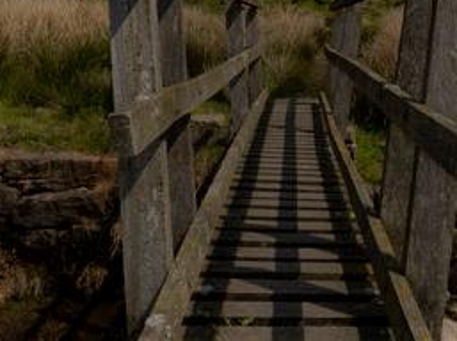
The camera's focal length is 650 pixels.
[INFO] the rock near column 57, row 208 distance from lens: 421cm
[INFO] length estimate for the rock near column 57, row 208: 58cm
